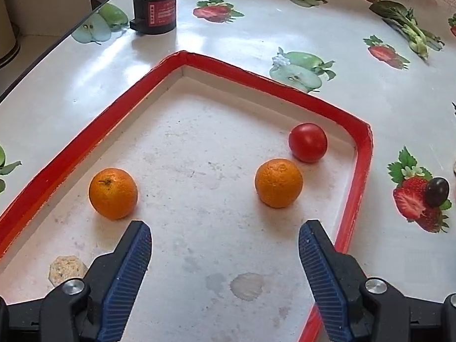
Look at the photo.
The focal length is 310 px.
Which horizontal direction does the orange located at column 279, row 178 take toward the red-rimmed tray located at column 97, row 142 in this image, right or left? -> left
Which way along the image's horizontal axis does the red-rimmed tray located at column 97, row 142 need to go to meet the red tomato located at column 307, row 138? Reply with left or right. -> right
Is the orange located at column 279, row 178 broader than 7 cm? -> no
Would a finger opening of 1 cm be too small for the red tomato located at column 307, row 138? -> yes
